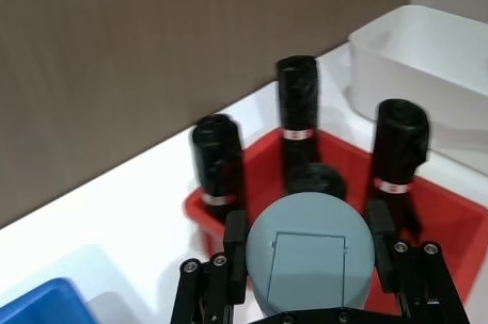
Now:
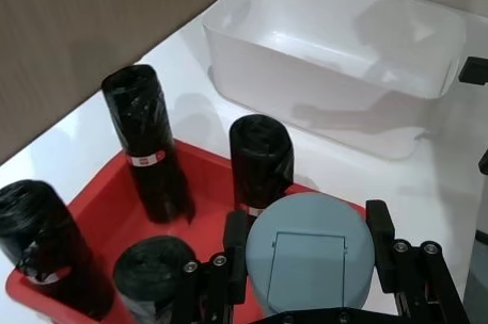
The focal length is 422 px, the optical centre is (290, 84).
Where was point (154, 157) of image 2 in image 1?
[304, 133]
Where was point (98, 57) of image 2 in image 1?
[256, 64]
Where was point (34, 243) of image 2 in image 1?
[220, 161]
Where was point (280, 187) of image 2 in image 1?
[414, 162]
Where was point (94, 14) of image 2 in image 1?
[261, 27]
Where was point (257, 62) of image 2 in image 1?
[394, 78]
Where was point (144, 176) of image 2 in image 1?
[292, 149]
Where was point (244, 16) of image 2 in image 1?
[382, 45]
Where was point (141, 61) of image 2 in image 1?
hidden
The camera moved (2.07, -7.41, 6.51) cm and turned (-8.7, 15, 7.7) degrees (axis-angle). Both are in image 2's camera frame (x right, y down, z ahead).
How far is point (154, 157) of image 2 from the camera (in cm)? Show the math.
In image 1: (304, 133)
Lens distortion: small
Corrected for the turn = (304, 133) rotated by (8.7, -15, -7.7) degrees = (194, 74)
Shift in y = 74 - 157 = -83 px
Pixels from centre = 74 - 84 = -10 px
Depth = (focal length * move down - pixels from centre * move ahead) / shift = (422 * (-7.41) - (-10) * 6.51) / (-83) = (-3127.02 - (-65.1)) / (-83) = -3061.92 / (-83) = 36.9 cm
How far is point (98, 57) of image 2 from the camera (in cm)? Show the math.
In image 1: (256, 64)
Lens distortion: small
Corrected for the turn = (256, 64) rotated by (8.7, -15, -7.7) degrees = (131, 8)
Shift in y = 8 - 57 = -49 px
Pixels from centre = 8 - 84 = -76 px
Depth = (focal length * move down - pixels from centre * move ahead) / shift = (422 * (-7.41) - (-76) * 6.51) / (-49) = (-3127.02 - (-494.76)) / (-49) = -2632.26 / (-49) = 53.7 cm
